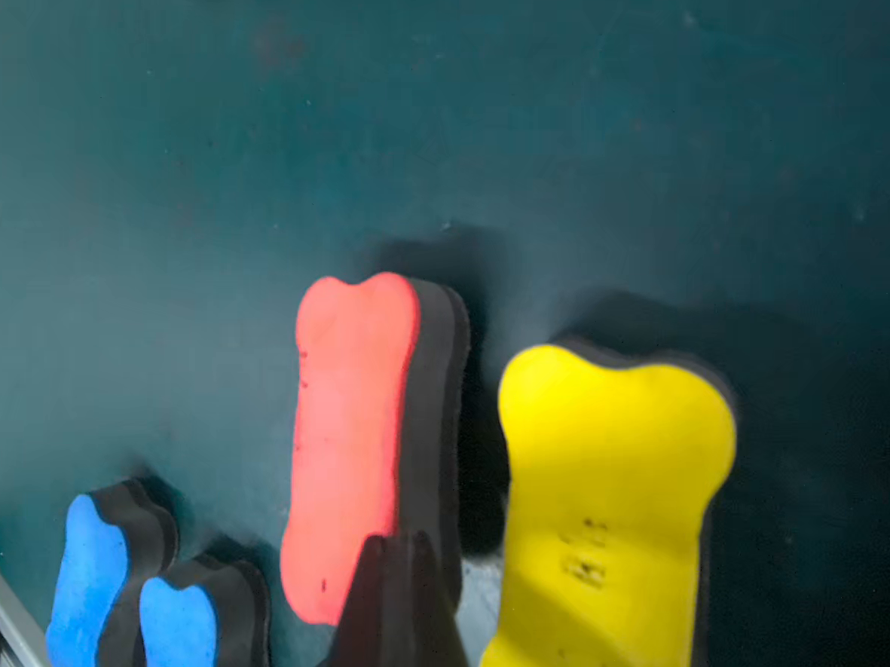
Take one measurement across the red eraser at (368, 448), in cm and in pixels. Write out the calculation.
Real span ≈ 3.6 cm
Opposite edges: (294, 446), (454, 452)
Span in the image = √((454 − 294)² + (452 − 446)²) = 160 px
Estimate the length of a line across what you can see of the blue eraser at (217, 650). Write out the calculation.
Real span ≈ 3.7 cm
Opposite edges: (146, 653), (267, 649)
Span in the image = √((267 − 146)² + (653 − 649)²) = 121 px
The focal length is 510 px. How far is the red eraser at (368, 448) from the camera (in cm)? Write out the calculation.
Distance from the camera = focal length × real span / span in the image = 510 × 3.6 / 160 = 11.5 cm
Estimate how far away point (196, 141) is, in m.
0.175
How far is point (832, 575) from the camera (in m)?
0.086
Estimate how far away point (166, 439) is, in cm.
18.3
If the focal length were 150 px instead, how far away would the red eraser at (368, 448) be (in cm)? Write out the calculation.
Distance from the camera = focal length × real span / span in the image = 150 × 3.6 / 160 = 3.4 cm
